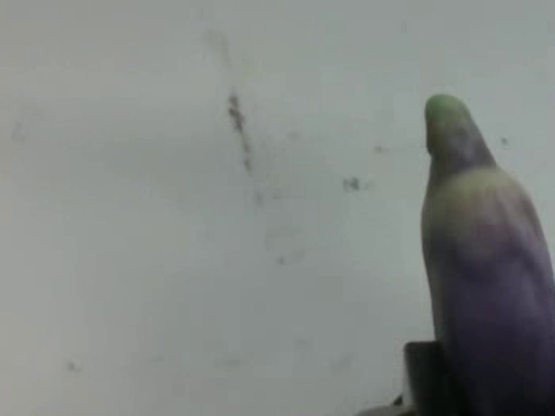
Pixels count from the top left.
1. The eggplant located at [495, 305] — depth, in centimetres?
14.7 cm
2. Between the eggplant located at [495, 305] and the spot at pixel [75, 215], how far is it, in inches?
10.2 in
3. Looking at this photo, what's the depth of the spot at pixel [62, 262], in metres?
0.370 m
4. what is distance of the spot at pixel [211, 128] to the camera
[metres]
0.390 m
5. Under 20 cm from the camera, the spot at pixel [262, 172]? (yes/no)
No
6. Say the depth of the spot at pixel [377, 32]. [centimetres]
40.2 cm
